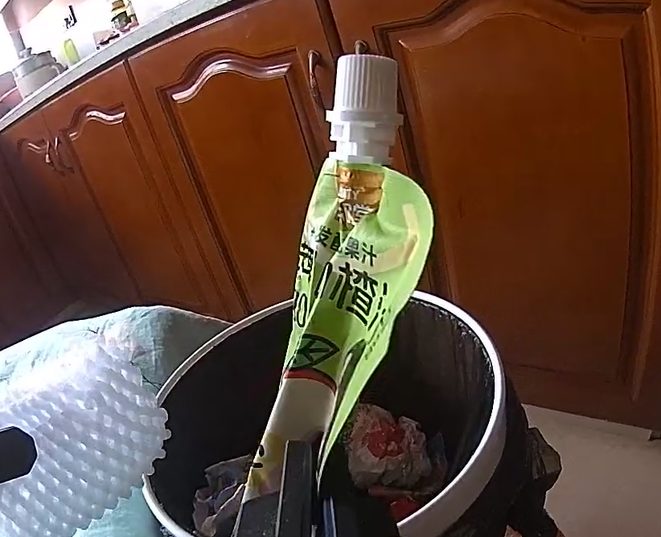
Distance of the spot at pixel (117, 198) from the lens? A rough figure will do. 111 centimetres from the camera.
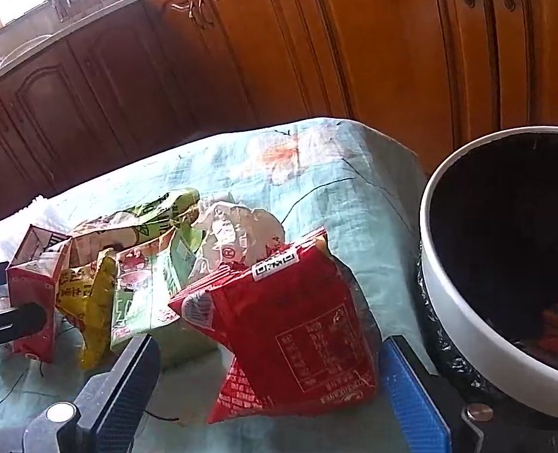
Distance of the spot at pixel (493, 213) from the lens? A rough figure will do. 24 centimetres from the camera.
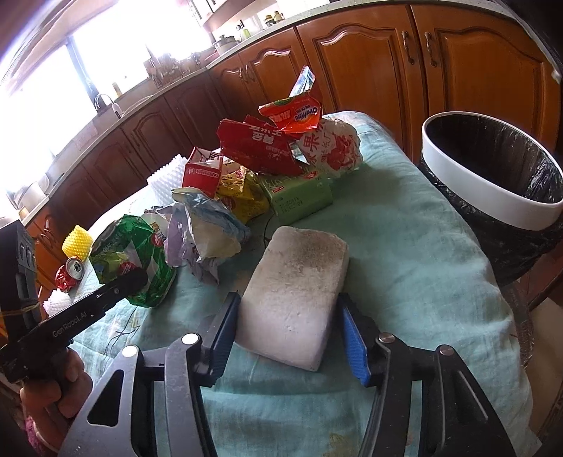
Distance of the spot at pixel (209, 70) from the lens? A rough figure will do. 107 centimetres from the camera.
